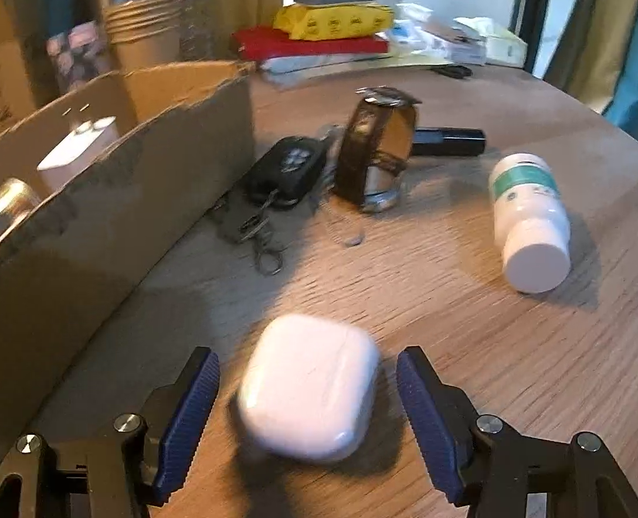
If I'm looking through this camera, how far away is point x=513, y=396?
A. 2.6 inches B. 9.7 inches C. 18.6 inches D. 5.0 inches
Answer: D
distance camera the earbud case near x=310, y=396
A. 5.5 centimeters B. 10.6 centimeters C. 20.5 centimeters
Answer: B
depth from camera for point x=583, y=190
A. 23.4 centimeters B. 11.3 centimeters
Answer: A
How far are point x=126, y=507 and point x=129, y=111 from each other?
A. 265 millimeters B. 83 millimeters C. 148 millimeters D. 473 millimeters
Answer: A
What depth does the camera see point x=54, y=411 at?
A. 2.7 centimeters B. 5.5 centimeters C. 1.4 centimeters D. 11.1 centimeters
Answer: D
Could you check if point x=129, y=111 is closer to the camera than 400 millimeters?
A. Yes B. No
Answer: A
